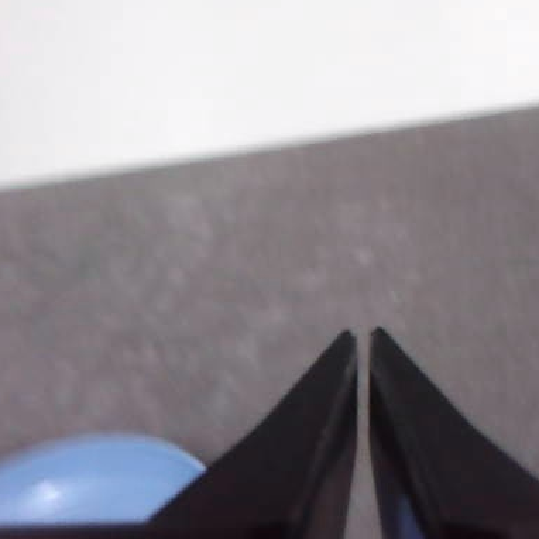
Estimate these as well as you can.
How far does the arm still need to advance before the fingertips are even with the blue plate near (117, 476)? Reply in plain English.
Moving straight along its axis, the tool tip reaches the level of the blue plate near (117, 476) after 15.5 centimetres.
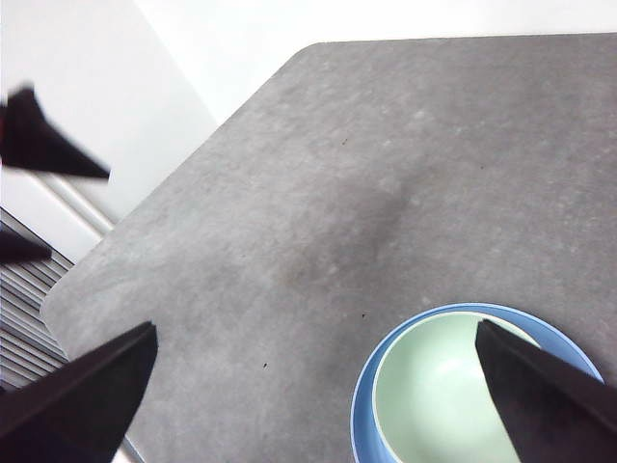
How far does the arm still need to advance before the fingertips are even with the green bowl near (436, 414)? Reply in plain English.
Moving straight along its axis, the tool tip reaches the level of the green bowl near (436, 414) after 18.8 centimetres.
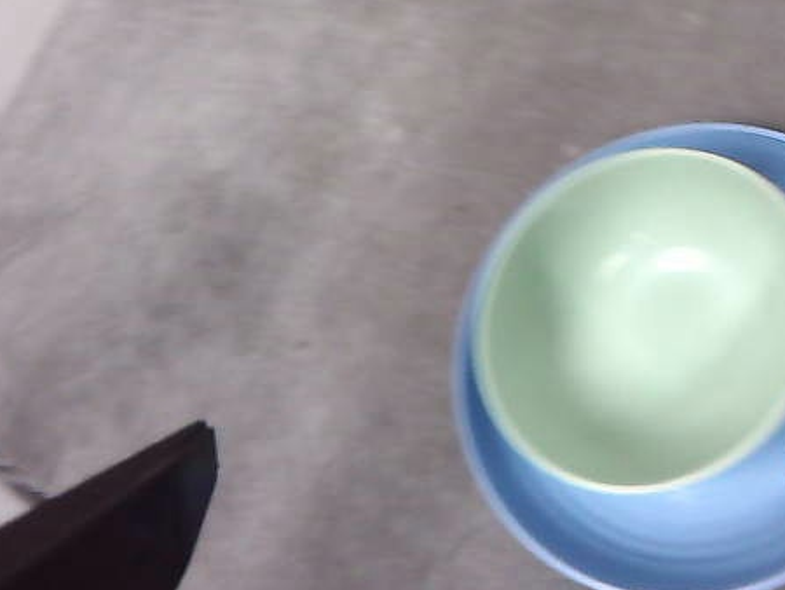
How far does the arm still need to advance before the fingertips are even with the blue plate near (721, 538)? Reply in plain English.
Moving straight along its axis, the tool tip reaches the level of the blue plate near (721, 538) after 14.5 centimetres.
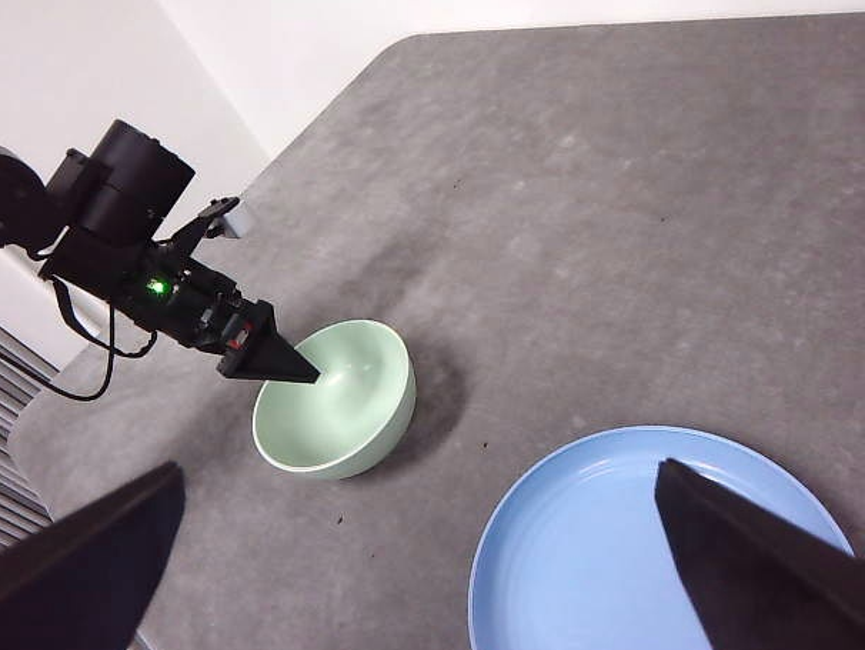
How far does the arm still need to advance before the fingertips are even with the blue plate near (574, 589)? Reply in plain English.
Moving straight along its axis, the tool tip reaches the level of the blue plate near (574, 589) after 18.9 centimetres.
